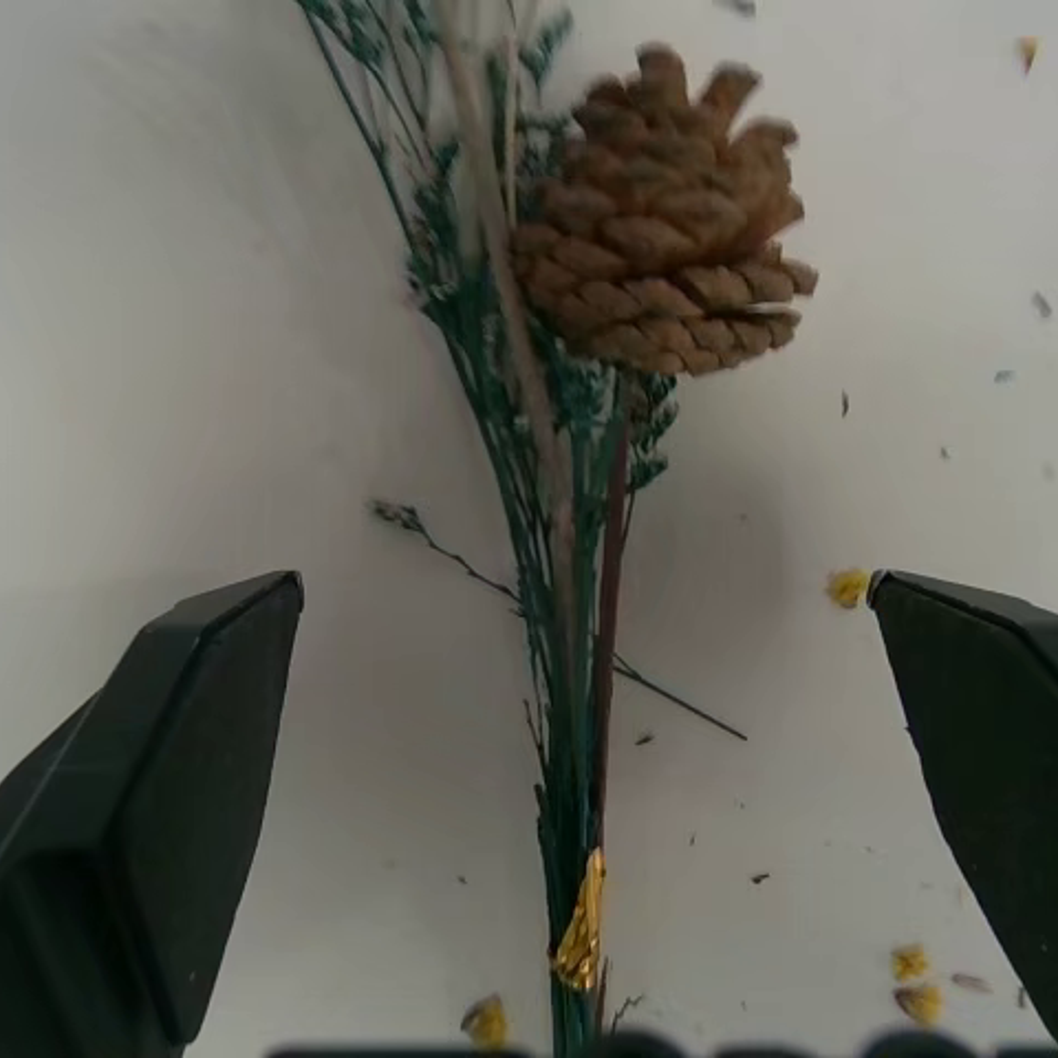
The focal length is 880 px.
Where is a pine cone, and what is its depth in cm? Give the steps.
Position in the image: (649, 263)
Edge pixels: (636, 366), (713, 76)
Apparent size = √((713 − 636)² + (366 − 76)²) = 300 px
Actual size ≈ 3.4 cm
Distance from the camera = focal length × actual size / apparent size = 880 × 3.4 / 300 = 10.0 cm
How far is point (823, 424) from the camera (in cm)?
13.3
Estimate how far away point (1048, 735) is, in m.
0.07
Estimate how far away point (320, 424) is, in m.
0.12
